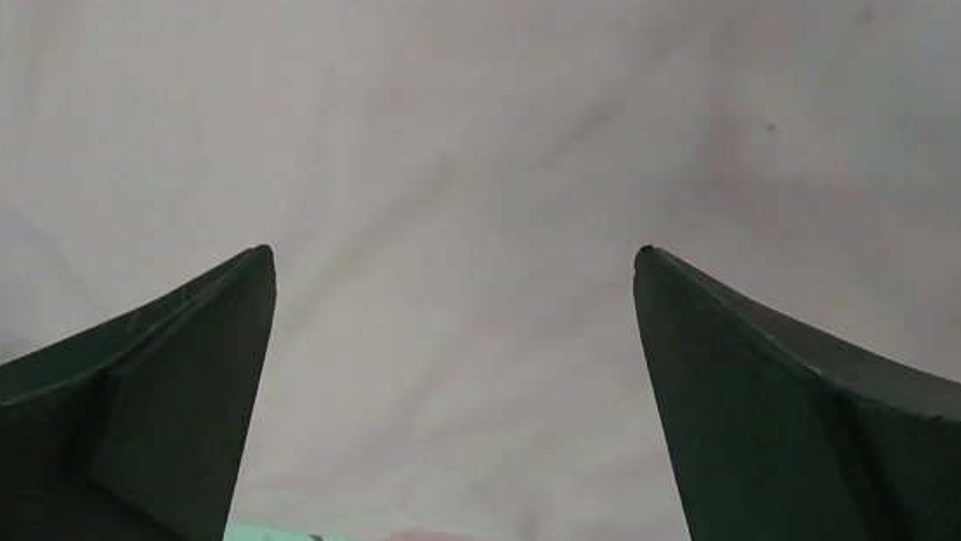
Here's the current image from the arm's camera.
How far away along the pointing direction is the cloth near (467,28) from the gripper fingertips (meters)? 0.112 m
